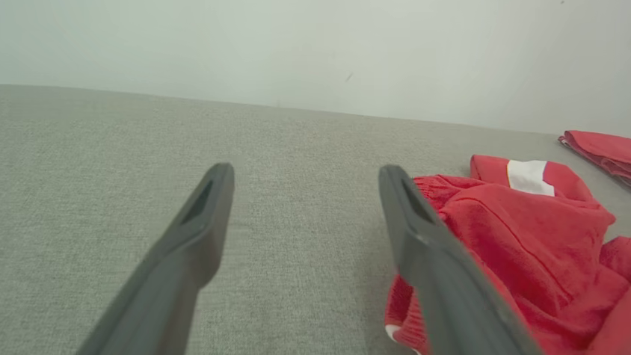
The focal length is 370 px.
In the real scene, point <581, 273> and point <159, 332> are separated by 10.9 inches, point to point.
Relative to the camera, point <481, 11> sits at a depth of 25.9 inches.
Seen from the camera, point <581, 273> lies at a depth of 9.7 inches.
